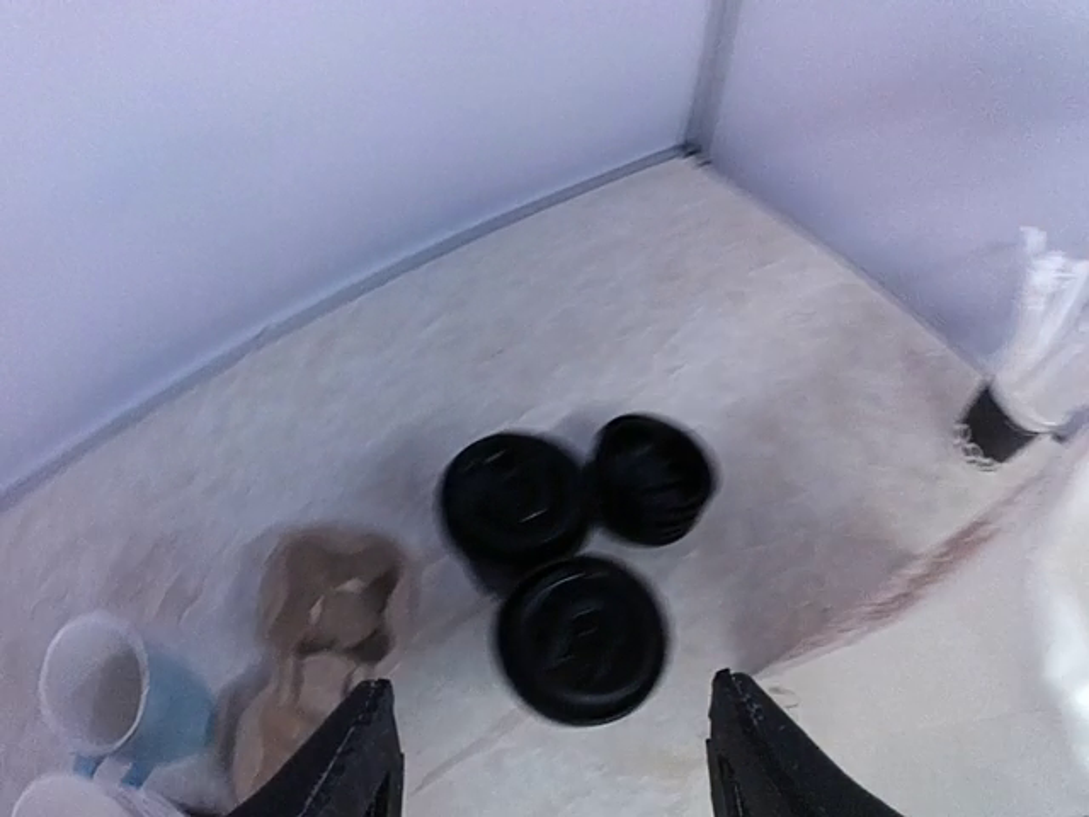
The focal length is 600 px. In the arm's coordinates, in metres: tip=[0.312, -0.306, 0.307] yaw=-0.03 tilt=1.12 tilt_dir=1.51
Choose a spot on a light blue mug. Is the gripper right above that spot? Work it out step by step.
Light blue mug: at (119, 698)
Spot straight below the gripper: (524, 781)
Gap right in the image ≈ -0.268 m
Gap up in the image ≈ 0.016 m
Image right, in the arm's axes = (cos(yaw), sin(yaw)) = (cos(-0.03), sin(-0.03)) = (1.000, -0.030)
Image up, in the arm's axes = (-sin(yaw), cos(yaw)) = (0.030, 1.000)
Move = gap right × image right + gap up × image up = -0.268 × (1.000, -0.030) + 0.016 × (0.030, 1.000) = (-0.268, 0.024) m
Goal = tip + move = (0.312, -0.306) + (-0.268, 0.024) = (0.044, -0.282) m
Length of the move = √((-0.268)² + 0.024²) = 0.269 m
Lined up (within 0.02 m)? 0.269 ≥ 0.02, so no
